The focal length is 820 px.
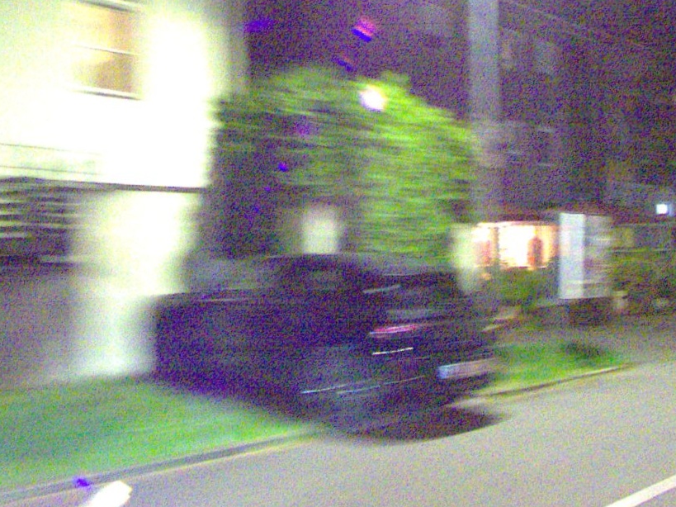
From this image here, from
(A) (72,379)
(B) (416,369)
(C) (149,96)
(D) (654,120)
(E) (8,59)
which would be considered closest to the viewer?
(B) (416,369)

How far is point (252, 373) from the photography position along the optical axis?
7.97 metres

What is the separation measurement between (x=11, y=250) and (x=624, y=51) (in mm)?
34688

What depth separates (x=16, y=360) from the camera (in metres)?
7.23

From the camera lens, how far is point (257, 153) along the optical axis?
11010 mm

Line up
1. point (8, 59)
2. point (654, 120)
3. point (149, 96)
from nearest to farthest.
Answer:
point (8, 59) → point (149, 96) → point (654, 120)

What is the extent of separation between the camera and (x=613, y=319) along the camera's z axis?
1975cm

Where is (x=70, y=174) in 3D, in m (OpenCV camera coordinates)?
(-3.26, -0.92, 9.64)

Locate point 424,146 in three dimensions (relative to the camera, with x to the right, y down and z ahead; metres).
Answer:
(1.24, -1.53, 12.46)

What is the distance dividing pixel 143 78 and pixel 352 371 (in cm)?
550

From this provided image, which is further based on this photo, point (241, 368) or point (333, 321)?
point (241, 368)

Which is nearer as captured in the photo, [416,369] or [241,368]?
[416,369]

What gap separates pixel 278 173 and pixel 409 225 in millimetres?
2434

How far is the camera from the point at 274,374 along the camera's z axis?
7.78 meters

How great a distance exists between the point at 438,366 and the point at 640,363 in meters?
5.11

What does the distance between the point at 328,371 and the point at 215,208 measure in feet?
15.6

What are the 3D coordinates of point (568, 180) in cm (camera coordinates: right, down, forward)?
(801, -250, 3051)

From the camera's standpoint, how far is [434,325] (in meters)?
7.07

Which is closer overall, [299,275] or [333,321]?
[333,321]

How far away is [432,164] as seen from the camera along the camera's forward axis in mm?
12687

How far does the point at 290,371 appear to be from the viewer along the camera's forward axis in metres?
7.61

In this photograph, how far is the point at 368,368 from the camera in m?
7.05

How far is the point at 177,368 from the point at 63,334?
158 cm
